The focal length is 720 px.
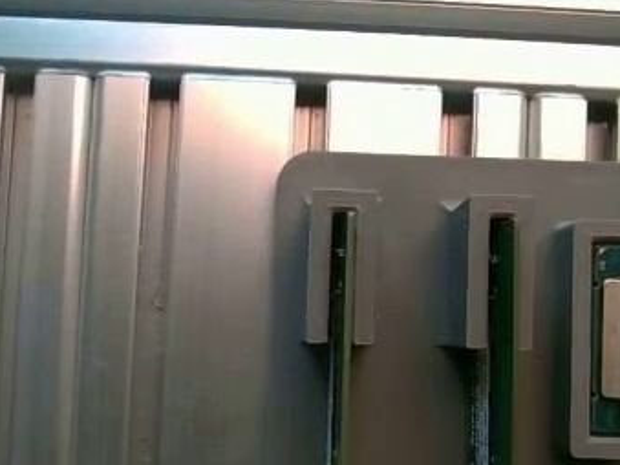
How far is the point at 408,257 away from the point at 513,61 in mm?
64

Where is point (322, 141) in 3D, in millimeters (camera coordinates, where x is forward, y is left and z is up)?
(203, -4, 25)

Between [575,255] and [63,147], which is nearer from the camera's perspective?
[575,255]

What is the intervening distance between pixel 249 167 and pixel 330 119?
26 mm

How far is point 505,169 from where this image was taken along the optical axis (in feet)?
0.630

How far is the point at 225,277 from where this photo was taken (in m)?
0.193

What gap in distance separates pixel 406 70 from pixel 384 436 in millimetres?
99

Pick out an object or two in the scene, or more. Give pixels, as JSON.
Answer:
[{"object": "ram stick", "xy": [335, 381]}]

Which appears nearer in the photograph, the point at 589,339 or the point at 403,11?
the point at 589,339

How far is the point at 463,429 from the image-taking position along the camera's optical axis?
180 mm

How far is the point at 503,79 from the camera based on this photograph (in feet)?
0.667

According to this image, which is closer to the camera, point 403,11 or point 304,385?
point 304,385

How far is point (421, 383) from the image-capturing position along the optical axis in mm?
182

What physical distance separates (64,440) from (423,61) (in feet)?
0.467

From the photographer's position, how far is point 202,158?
19.9cm

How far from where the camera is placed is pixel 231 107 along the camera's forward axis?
0.201 metres

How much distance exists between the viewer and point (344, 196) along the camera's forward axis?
16.8 centimetres

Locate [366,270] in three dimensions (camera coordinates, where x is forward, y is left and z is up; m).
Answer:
(0.167, -0.013, -0.009)
